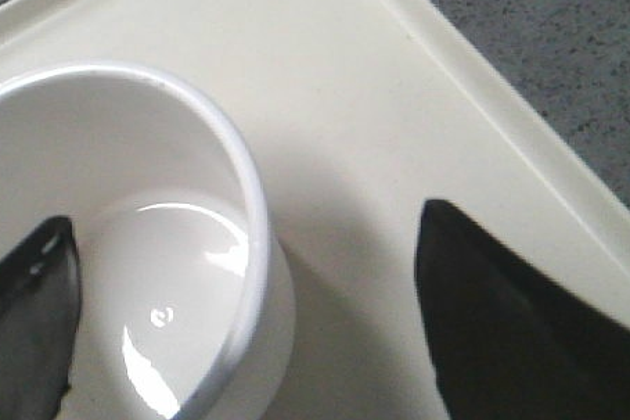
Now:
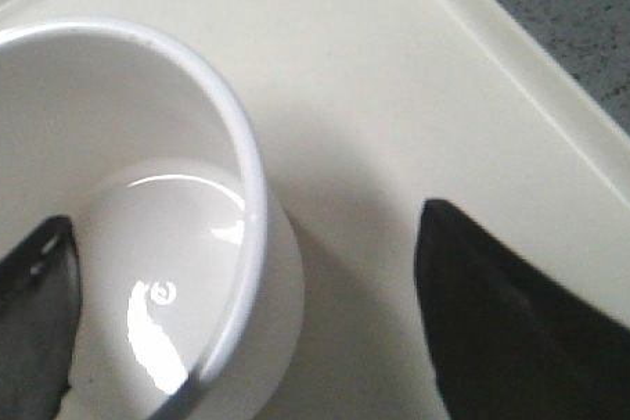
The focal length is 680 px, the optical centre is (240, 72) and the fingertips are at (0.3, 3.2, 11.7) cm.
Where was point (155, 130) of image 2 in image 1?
[158, 163]
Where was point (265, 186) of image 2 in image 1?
[266, 215]
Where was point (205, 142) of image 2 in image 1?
[205, 173]
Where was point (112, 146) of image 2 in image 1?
[116, 177]
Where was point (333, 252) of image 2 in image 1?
[323, 276]
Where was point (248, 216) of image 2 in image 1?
[251, 243]
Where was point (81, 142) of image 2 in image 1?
[88, 173]
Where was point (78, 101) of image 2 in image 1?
[89, 136]
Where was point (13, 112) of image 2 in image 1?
[30, 146]
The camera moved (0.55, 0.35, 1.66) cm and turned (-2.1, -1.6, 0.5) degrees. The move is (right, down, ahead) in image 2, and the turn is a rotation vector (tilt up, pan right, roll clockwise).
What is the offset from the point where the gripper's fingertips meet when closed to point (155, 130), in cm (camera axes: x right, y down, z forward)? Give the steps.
Same point in image 1: (158, 163)
Lens distortion: small
Without the rotation = (158, 163) rotated by (2.1, 1.6, -0.5) degrees = (178, 138)
Shift in x = 178 - 155 = 23 px
Pixels from centre = 178 - 240 = -62 px
Depth = (focal length · move right - pixels from centre · move ahead) / shift = (680 · 0.55 - (-62) · 1.66) / 23 = (374 - (-102.92)) / 23 = 476.92 / 23 = 20.7 cm
Right of the camera = (x - centre x) · depth / focal length = (155 - 240) · 20.7 / 680 = -2.6 cm
Down from the camera = (y - centre y) · depth / focal length = (130 - 72) · 20.7 / 680 = 1.8 cm
Offset = (right, down, depth) - fingertips = (-2.6, 1.8, 20.7) - (0.3, 3.2, 11.7) = (-2.9, -1.4, 9.0) cm
Between the fingers? no
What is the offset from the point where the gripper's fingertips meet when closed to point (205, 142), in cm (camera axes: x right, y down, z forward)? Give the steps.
Same point in image 1: (205, 173)
Lens distortion: small
Without the rotation = (205, 173) rotated by (2.1, 1.6, -0.5) degrees = (225, 148)
Shift in x = 225 - 205 = 20 px
Pixels from centre = 225 - 240 = -15 px
Depth = (focal length · move right - pixels from centre · move ahead) / shift = (680 · 0.55 - (-15) · 1.66) / 20 = (374 - (-24.9)) / 20 = 398.9 / 20 = 19.9 cm
Right of the camera = (x - centre x) · depth / focal length = (205 - 240) · 19.9 / 680 = -1.0 cm
Down from the camera = (y - centre y) · depth / focal length = (142 - 72) · 19.9 / 680 = 2.0 cm
Offset = (right, down, depth) - fingertips = (-1.0, 2.0, 19.9) - (0.3, 3.2, 11.7) = (-1.3, -1.2, 8.2) cm
Between the fingers? no
